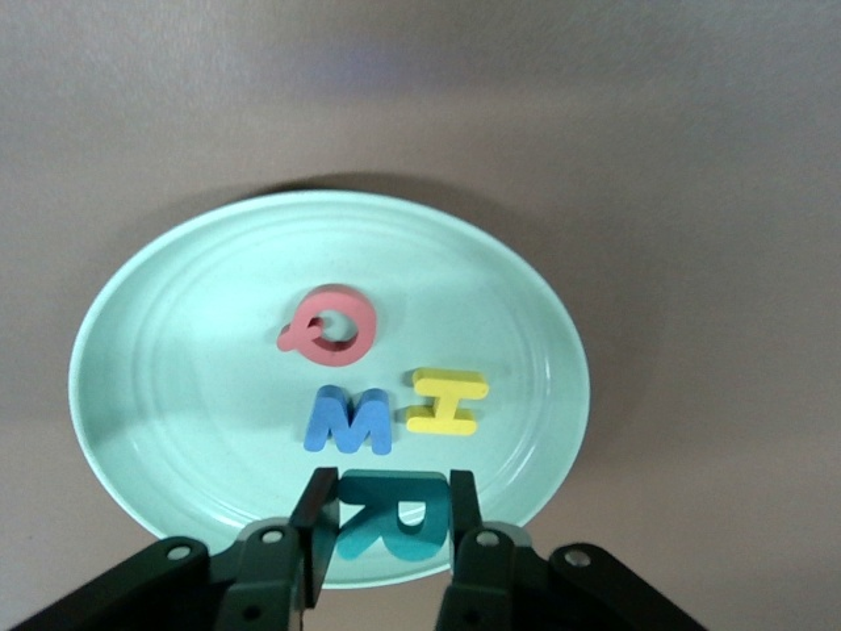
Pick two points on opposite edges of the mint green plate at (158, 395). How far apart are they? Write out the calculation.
Physical size ≈ 18.4 cm
Edges: (69, 388), (581, 344)
Apparent size = √((581 - 69)² + (388 - 344)²) = 514 px
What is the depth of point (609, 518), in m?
0.28
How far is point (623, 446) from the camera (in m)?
0.26
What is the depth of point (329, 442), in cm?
23.3
